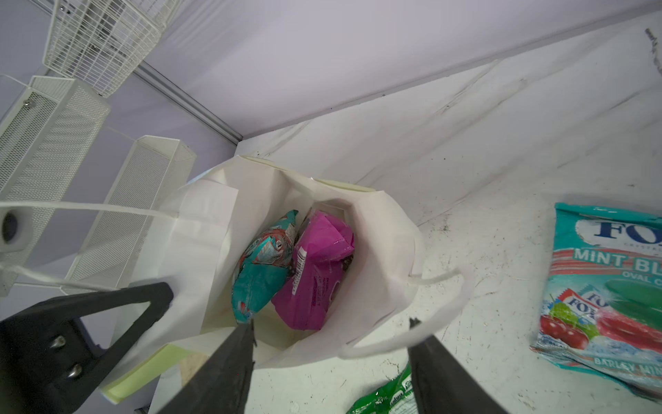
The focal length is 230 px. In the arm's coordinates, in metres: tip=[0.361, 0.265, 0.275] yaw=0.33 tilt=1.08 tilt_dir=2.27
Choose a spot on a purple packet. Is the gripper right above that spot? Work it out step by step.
Purple packet: at (325, 243)
Where the gripper would land: (447, 339)
Gap right in the image ≈ -0.084 m
Gap up in the image ≈ 0.088 m
Image right, in the arm's axes = (cos(yaw), sin(yaw)) = (cos(0.33), sin(0.33)) = (0.946, 0.324)
Image up, in the arm's axes = (-sin(yaw), cos(yaw)) = (-0.324, 0.946)
Move = gap right * image right + gap up * image up = -0.084 * (0.946, 0.324) + 0.088 * (-0.324, 0.946) = (-0.108, 0.056) m
New position = tip + move = (0.361, 0.265) + (-0.108, 0.056) = (0.253, 0.321) m
Distance to move = sqrt((-0.108)^2 + 0.056^2) = 0.122 m
Lined up (within 0.02 m)? 0.122 >= 0.02, so no
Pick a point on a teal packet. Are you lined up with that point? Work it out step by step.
Teal packet: at (601, 314)
Where the gripper would land: (447, 339)
Gap right in the image ≈ 0.133 m
Gap up in the image ≈ 0.019 m
Image right, in the arm's axes = (cos(yaw), sin(yaw)) = (cos(0.33), sin(0.33)) = (0.946, 0.324)
Image up, in the arm's axes = (-sin(yaw), cos(yaw)) = (-0.324, 0.946)
Move = gap right * image right + gap up * image up = 0.133 * (0.946, 0.324) + 0.019 * (-0.324, 0.946) = (0.120, 0.061) m
New position = tip + move = (0.361, 0.265) + (0.120, 0.061) = (0.481, 0.326) m
Distance to move = sqrt(0.120^2 + 0.061^2) = 0.135 m
Lined up (within 0.02 m)? 0.135 >= 0.02, so no
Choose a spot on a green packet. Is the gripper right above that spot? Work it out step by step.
Green packet: at (391, 400)
Where the gripper would land: (447, 339)
Gap right in the image ≈ -0.071 m
Gap up in the image ≈ -0.058 m
Image right, in the arm's axes = (cos(yaw), sin(yaw)) = (cos(0.33), sin(0.33)) = (0.946, 0.324)
Image up, in the arm's axes = (-sin(yaw), cos(yaw)) = (-0.324, 0.946)
Move = gap right * image right + gap up * image up = -0.071 * (0.946, 0.324) + (-0.058) * (-0.324, 0.946) = (-0.048, -0.078) m
New position = tip + move = (0.361, 0.265) + (-0.048, -0.078) = (0.313, 0.187) m
Distance to move = sqrt((-0.048)^2 + (-0.078)^2) = 0.092 m
Lined up (within 0.02 m)? 0.092 >= 0.02, so no
